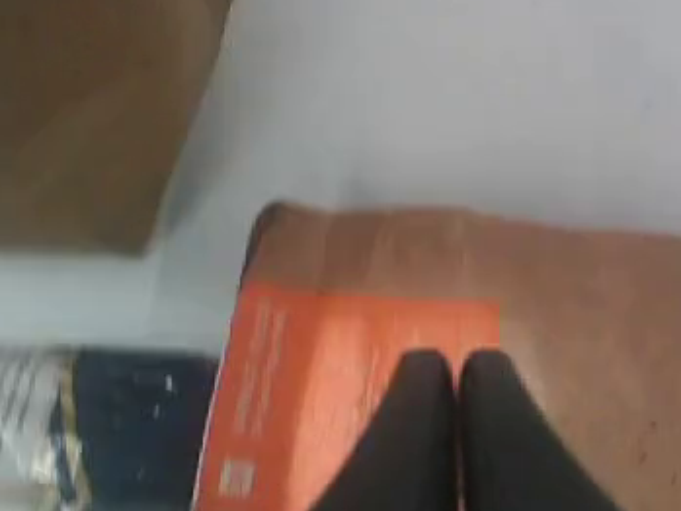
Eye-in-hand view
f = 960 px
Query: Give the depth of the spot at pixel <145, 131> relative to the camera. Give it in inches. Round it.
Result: Roughly 12 in
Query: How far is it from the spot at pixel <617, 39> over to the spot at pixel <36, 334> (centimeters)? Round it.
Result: Roughly 23 cm
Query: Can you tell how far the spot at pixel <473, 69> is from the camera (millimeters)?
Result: Roughly 343 mm
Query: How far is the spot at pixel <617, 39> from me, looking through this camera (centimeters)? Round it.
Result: Roughly 34 cm
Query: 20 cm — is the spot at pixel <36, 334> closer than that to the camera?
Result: No
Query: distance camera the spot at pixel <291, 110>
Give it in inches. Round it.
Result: Roughly 14 in
